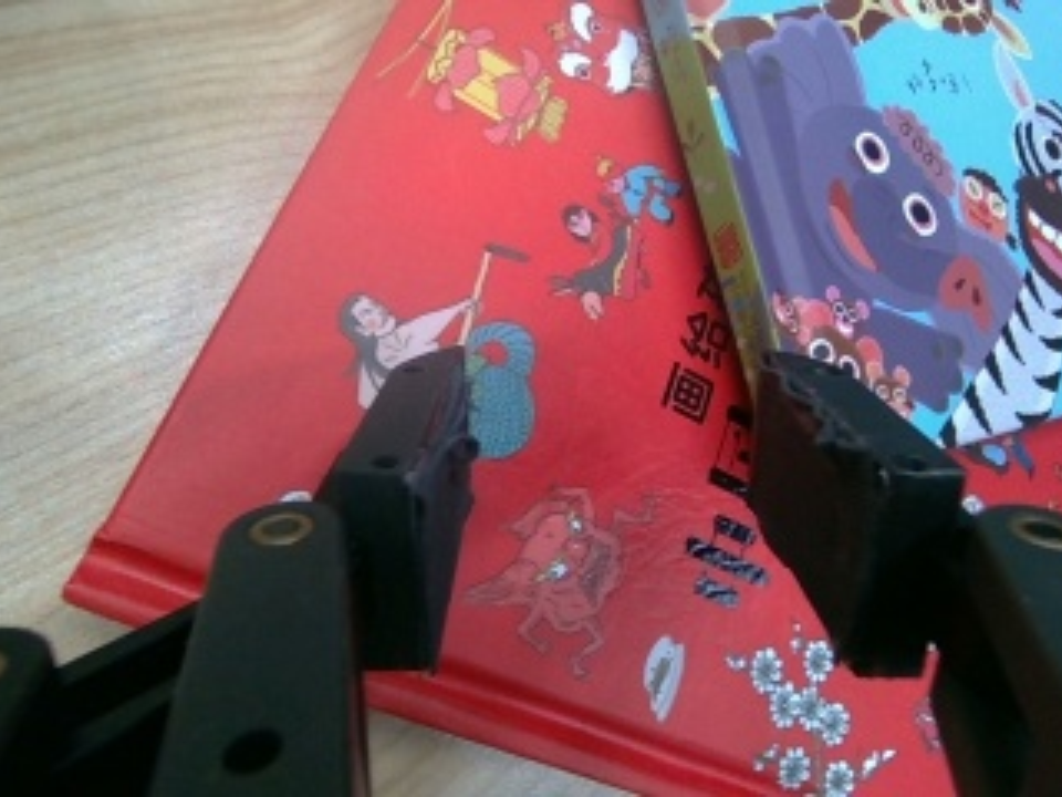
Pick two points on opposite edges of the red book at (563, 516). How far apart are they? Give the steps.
Actual span ~ 10.5 cm
Edge pixels: (488, 741), (682, 165)
Span in pixels = sqrt((682 - 488)**2 + (741 - 165)**2) = 608 px
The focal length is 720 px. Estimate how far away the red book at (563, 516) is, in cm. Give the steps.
Distance from the camera = focal length * actual span / span in pixels = 720 * 10.5 / 608 = 12.4 cm
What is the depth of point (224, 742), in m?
0.046
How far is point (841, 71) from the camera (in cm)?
14.1
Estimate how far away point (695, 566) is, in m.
0.122
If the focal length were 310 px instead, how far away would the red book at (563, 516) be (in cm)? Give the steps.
Distance from the camera = focal length * actual span / span in pixels = 310 * 10.5 / 608 = 5.4 cm
